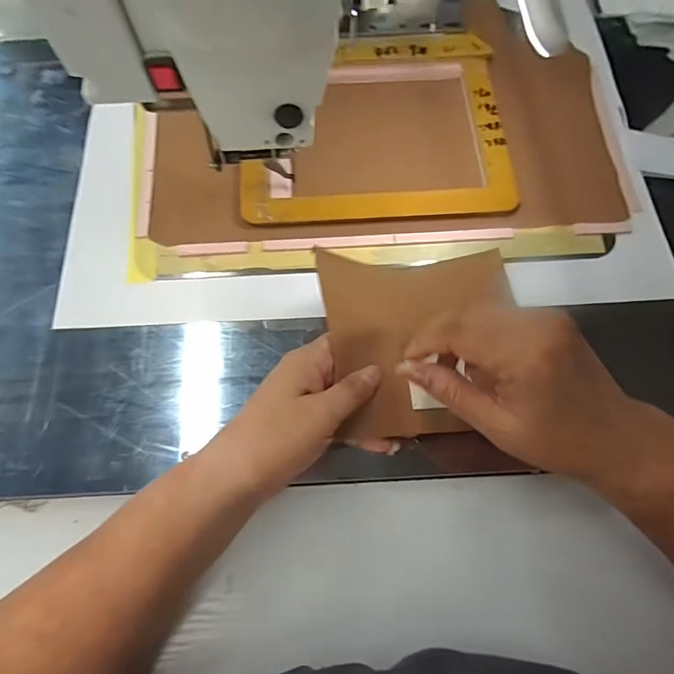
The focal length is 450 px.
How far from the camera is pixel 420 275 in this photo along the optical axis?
0.350m

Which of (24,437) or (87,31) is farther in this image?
(24,437)

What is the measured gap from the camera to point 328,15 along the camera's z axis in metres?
0.223

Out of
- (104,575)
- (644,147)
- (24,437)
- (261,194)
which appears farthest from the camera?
(644,147)

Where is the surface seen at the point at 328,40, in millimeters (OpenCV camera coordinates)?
(-4, -157, 237)

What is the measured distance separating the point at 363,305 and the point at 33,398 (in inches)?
10.00

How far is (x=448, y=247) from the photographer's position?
37.5 centimetres

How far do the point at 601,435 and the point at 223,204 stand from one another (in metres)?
0.330

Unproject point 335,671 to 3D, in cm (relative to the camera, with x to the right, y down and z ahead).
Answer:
(-0.1, 17.6, 23.6)

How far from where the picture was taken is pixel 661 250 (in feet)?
1.224

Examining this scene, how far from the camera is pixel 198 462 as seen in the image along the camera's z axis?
24.4cm

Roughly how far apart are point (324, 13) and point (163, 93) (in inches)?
4.23

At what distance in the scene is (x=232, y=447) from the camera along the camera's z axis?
243 mm

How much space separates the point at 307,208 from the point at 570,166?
9.49 inches

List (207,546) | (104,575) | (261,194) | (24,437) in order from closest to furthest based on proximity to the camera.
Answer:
(104,575) < (207,546) < (24,437) < (261,194)

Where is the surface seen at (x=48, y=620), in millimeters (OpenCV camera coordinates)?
(-142, 140, 220)

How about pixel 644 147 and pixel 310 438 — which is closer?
pixel 310 438

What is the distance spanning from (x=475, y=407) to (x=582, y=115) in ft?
1.133

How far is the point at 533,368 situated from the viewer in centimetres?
22.0

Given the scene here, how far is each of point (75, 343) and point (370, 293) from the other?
23.1 cm

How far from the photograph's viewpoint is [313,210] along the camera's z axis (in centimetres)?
38.7

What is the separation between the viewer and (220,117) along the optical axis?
0.936 feet
